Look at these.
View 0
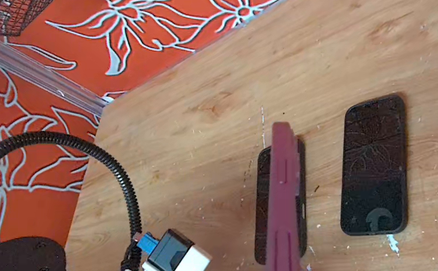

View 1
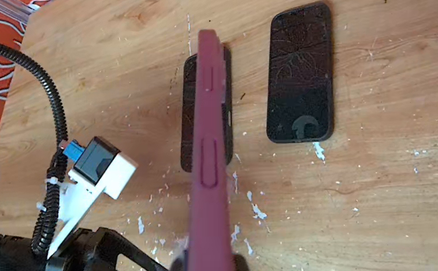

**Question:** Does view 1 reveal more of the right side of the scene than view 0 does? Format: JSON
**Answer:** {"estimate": "yes"}

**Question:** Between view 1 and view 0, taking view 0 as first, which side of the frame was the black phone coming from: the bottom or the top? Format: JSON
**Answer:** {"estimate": "the bottom"}

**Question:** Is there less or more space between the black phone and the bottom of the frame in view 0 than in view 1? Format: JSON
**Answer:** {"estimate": "less"}

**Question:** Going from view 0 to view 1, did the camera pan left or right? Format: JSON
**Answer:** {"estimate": "right"}

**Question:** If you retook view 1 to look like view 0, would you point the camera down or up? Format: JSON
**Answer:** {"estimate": "up"}

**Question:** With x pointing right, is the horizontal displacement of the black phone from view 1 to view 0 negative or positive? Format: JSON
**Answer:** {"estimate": "positive"}

